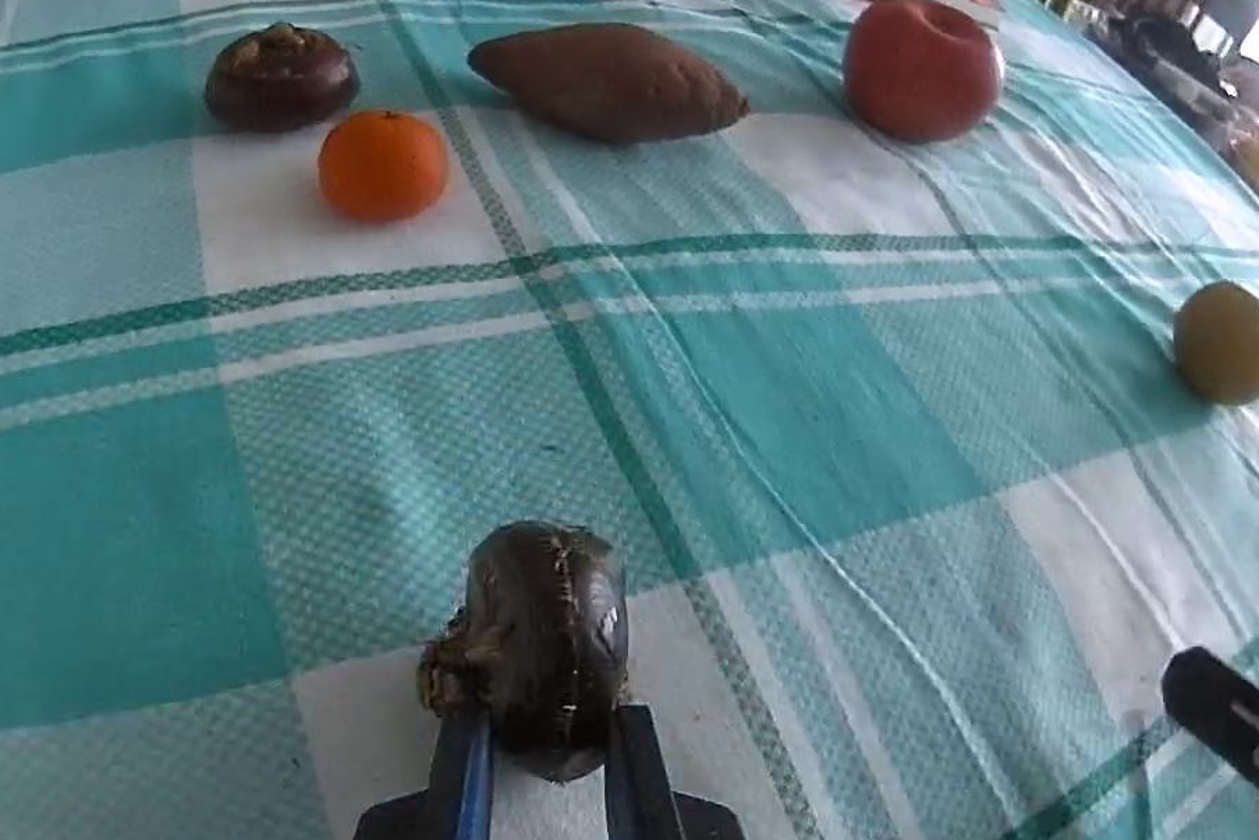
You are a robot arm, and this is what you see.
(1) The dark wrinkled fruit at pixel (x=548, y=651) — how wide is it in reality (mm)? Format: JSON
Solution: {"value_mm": 26}
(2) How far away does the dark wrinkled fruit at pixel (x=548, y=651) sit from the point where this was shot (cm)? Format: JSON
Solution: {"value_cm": 11.4}
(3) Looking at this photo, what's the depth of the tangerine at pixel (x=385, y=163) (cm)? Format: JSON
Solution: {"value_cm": 20.2}
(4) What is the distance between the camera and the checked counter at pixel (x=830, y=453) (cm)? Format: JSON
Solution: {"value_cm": 20.2}
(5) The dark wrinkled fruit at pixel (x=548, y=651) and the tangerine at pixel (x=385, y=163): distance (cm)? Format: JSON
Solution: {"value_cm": 14.4}
